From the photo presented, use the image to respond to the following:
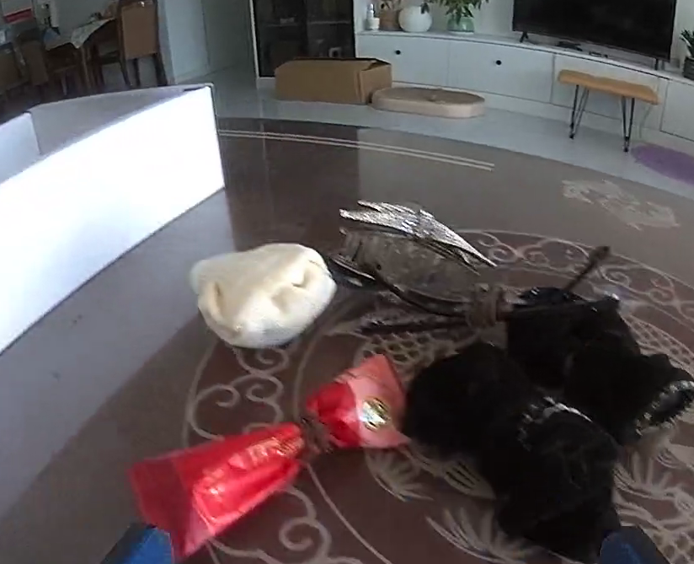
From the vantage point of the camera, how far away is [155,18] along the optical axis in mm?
3762

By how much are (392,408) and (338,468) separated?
0.110 feet

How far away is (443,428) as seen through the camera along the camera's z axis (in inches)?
7.56

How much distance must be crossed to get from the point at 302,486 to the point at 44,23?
6069 mm

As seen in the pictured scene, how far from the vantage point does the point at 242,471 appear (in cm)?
17.4

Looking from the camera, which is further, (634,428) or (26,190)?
(26,190)

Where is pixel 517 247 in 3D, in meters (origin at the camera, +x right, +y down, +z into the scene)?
(0.118, -0.027, 0.351)

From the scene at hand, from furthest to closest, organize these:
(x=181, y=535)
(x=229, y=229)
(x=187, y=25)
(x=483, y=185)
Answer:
(x=187, y=25) > (x=483, y=185) > (x=229, y=229) > (x=181, y=535)

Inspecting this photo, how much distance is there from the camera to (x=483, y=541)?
0.168m

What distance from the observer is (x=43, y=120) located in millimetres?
525

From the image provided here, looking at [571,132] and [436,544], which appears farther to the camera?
[571,132]

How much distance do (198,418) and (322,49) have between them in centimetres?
334.3

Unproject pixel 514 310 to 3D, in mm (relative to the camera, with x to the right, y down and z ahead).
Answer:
(78, 12, 236)

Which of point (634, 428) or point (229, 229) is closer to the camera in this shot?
point (634, 428)

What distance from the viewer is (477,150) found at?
53.2cm

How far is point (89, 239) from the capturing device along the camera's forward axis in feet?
1.143

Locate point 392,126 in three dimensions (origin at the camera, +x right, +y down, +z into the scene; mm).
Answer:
(210, -754, 2426)

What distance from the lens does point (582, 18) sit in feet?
7.644

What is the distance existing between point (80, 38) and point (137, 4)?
53.2cm

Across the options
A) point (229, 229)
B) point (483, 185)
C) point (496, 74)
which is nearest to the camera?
point (229, 229)

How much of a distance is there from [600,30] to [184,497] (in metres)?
2.933

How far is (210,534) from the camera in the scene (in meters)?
0.162

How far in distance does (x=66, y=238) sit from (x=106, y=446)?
0.578ft
